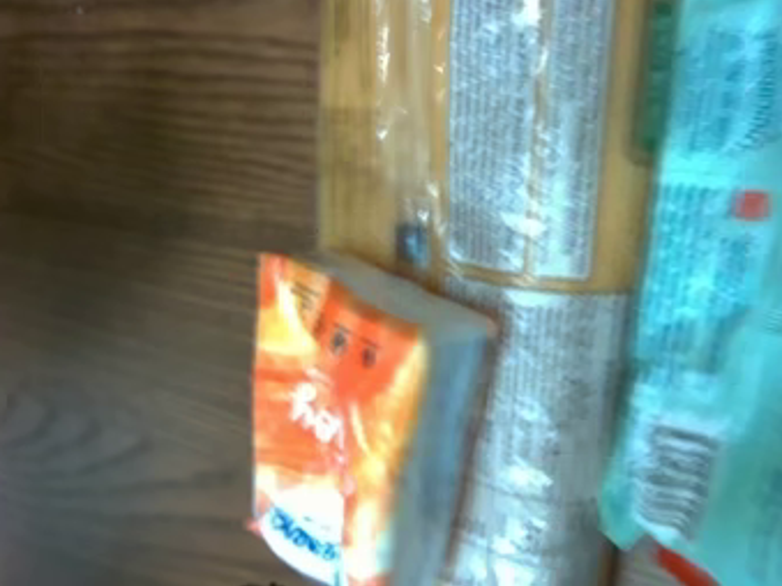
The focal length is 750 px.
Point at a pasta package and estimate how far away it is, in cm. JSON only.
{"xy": [370, 351], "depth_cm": 14.9}
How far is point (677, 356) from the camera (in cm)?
14.8
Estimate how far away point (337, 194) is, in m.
0.181
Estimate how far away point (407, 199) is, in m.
0.166
